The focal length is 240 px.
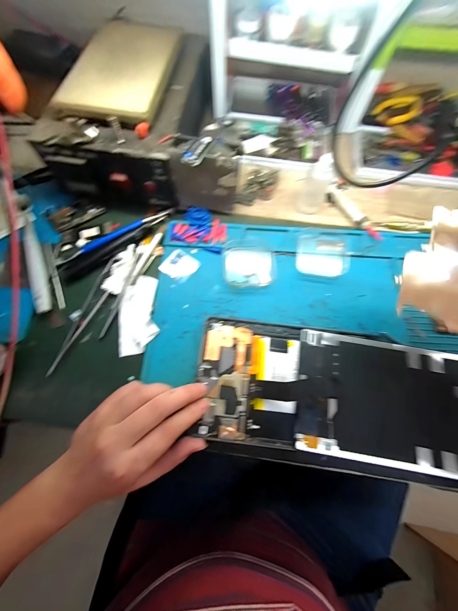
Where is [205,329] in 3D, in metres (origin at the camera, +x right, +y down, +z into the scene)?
(-0.027, 0.027, 0.278)

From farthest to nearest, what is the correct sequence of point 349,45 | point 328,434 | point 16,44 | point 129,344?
point 16,44 → point 349,45 → point 129,344 → point 328,434

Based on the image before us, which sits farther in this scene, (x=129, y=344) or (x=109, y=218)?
(x=109, y=218)

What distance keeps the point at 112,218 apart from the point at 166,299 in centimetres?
15.1

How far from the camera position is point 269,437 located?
23.9 cm

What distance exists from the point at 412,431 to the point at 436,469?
3.4 centimetres

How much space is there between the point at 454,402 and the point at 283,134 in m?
0.448

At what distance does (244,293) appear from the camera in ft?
0.987

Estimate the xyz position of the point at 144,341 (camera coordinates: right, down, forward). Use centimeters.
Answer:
(-9.7, 4.1, 27.4)

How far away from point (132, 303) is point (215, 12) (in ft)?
1.238

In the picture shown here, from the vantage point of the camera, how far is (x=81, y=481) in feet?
0.679

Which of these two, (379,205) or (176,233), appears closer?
(176,233)

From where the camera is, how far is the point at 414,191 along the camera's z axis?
0.368 metres

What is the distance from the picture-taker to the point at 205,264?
0.315 metres

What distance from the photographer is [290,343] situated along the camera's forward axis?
0.275 metres

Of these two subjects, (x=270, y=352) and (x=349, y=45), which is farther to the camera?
(x=349, y=45)

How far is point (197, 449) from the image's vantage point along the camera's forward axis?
8.99 inches

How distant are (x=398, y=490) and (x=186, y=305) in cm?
52.6

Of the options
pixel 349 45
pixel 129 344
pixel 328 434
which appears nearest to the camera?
pixel 328 434

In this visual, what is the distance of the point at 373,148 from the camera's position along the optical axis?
0.396 metres

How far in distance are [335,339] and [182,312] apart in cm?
18.2

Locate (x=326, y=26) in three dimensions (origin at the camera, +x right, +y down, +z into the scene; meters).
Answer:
(0.125, -0.357, 0.306)

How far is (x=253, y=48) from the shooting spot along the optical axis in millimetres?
332
